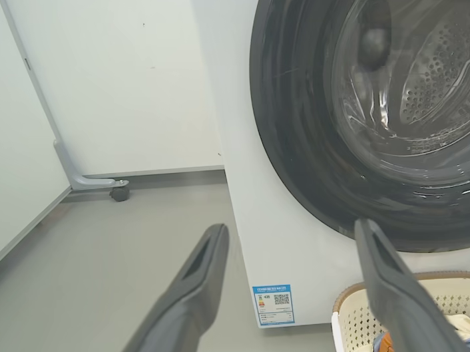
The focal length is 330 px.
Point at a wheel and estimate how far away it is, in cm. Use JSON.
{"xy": [120, 193], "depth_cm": 113.6}
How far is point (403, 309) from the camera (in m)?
0.077
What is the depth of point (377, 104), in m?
0.454
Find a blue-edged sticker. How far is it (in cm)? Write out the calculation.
Pixel: (274, 305)
Opposite edges: (256, 307), (292, 303)
Size in pixels = √((292 − 256)² + (307 − 303)²) = 36 px
True size ≈ 6.4 cm
Distance from the camera = focal length × true size ÷ size in pixels = 330 × 6.4 ÷ 36 = 58.7 cm
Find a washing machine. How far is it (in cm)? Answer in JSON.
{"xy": [437, 66], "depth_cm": 43.4}
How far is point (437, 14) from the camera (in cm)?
39.2
